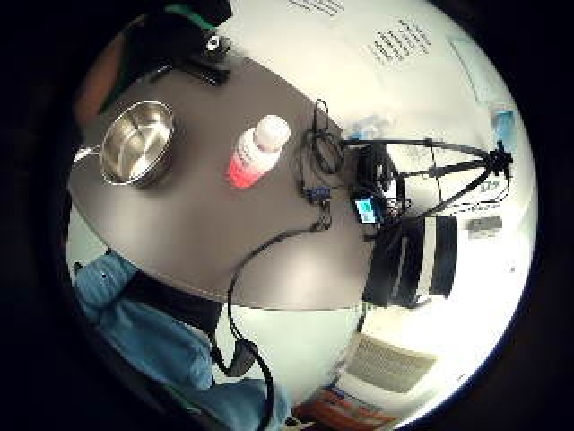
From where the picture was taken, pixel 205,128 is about 27.0 cm away.
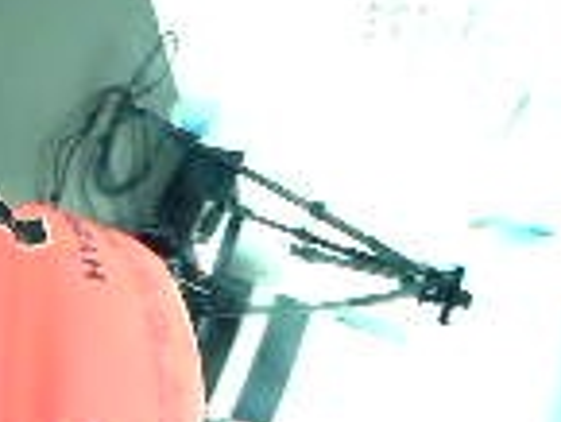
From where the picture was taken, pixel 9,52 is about 17.8 cm away.
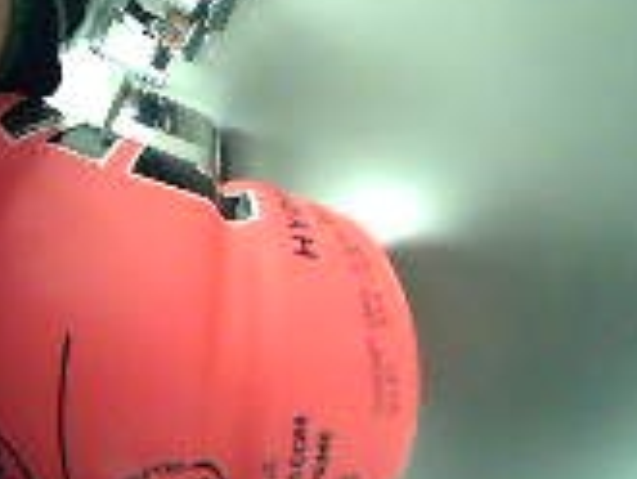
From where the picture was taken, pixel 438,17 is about 9.0 cm away.
